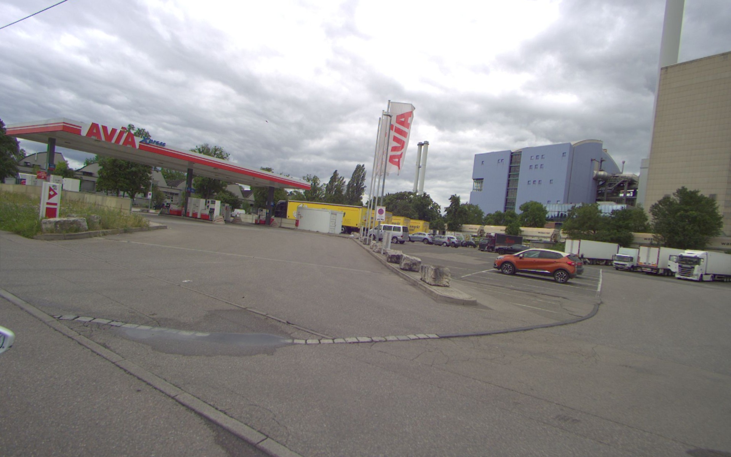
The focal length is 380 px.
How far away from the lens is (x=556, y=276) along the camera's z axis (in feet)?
62.3

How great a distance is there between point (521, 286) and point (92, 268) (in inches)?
583

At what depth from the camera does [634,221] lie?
3063 inches

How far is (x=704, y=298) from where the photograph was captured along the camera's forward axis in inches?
739

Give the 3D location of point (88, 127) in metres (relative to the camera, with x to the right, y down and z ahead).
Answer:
(-18.03, -6.90, 24.31)

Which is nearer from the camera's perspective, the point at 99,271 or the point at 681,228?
the point at 99,271

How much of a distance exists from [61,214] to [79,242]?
4064 millimetres

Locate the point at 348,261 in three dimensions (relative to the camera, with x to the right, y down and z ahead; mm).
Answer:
(-833, 945, 16550)

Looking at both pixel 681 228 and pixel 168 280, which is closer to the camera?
pixel 168 280

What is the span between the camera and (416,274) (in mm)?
13329

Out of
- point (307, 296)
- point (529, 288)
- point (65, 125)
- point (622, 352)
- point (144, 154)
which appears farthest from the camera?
point (144, 154)

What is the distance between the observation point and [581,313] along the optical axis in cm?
982

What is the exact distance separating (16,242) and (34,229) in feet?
3.49

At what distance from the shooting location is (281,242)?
2205 cm

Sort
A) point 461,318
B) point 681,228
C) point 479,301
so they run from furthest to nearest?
1. point 681,228
2. point 479,301
3. point 461,318

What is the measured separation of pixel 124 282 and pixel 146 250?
16.2 feet

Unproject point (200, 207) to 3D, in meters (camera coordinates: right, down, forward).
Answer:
(-15.21, -2.74, 34.36)

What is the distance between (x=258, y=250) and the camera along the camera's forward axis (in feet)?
51.9

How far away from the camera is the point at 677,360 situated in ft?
19.4

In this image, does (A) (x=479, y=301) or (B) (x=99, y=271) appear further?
(A) (x=479, y=301)

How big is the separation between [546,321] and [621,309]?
21.7 feet

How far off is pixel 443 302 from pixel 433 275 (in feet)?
6.45

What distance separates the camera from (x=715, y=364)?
19.6ft
